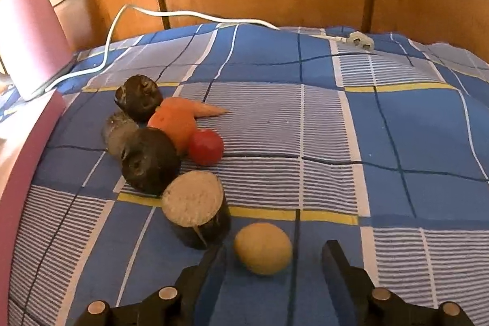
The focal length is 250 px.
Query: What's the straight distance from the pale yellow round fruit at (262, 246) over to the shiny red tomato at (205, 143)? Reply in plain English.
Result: Roughly 8.4 cm.
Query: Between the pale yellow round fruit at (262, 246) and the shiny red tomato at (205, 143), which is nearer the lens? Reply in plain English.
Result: Closer: the pale yellow round fruit
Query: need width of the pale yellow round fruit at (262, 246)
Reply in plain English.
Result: 2.5 cm wide.
